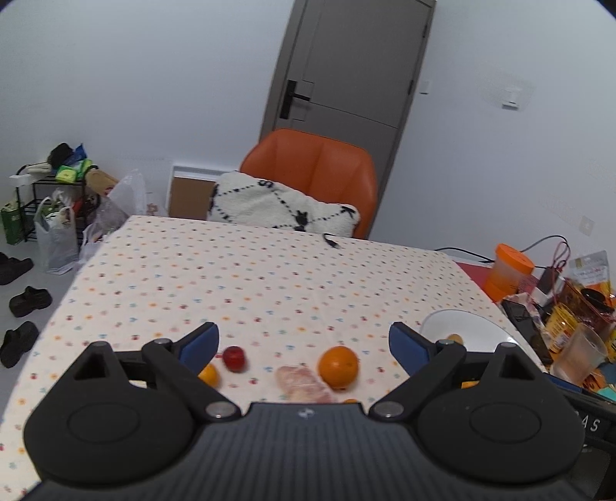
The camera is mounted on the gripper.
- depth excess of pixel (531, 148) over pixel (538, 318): 368 mm
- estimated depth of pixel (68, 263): 1229 mm
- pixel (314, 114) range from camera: 1563 mm
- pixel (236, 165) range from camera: 1634 mm
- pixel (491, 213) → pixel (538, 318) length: 746 mm
